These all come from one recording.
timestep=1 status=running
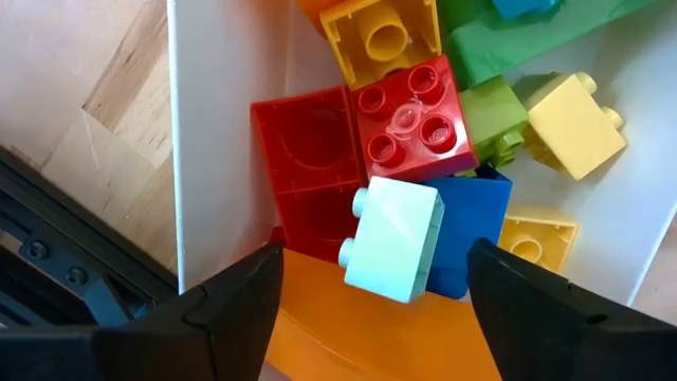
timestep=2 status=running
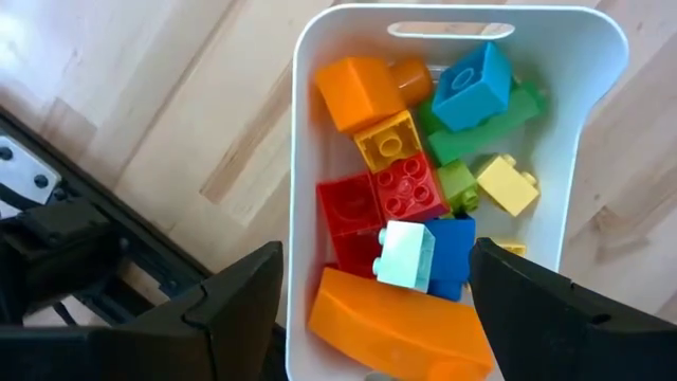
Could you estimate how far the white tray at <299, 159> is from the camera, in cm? 16.3
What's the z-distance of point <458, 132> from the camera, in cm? 18.8
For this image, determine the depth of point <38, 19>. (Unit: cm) 24.3
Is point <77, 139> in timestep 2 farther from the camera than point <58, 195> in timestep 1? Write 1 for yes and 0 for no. 1
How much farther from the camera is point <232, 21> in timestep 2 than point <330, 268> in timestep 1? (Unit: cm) 10.5
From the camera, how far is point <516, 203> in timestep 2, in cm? 19.3
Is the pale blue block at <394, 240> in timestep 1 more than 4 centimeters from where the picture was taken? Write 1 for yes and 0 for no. 1
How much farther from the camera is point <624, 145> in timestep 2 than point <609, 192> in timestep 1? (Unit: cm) 9.4
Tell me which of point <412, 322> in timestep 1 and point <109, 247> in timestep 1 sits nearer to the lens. point <412, 322> in timestep 1
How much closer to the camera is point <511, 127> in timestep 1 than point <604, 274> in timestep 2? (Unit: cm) 11.8
